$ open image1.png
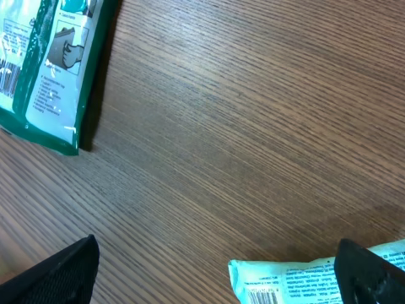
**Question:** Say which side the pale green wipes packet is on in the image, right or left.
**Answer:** Right

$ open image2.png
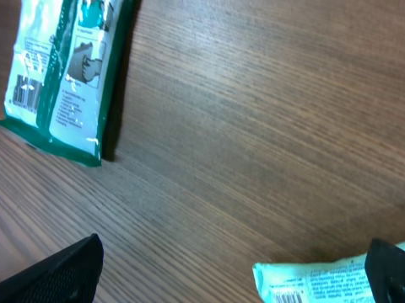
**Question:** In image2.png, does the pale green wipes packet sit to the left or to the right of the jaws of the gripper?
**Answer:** Right

